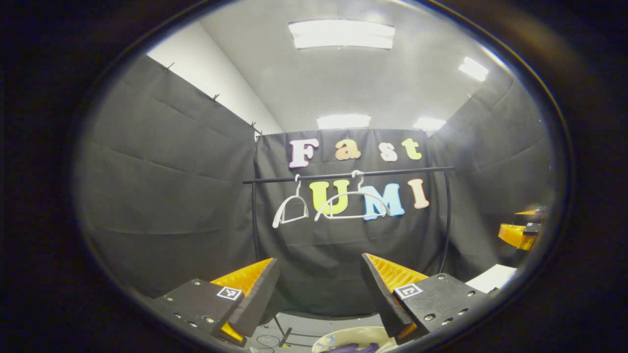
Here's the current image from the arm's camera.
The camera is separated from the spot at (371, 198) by 117.7 cm.
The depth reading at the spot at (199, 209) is 79.5 cm.
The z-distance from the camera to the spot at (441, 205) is 96.9 cm.
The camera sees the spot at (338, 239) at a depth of 104.9 cm.
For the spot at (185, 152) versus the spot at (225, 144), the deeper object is the spot at (225, 144).
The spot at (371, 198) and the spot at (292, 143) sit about 91.3 cm from each other.
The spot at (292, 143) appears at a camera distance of 145.5 cm.
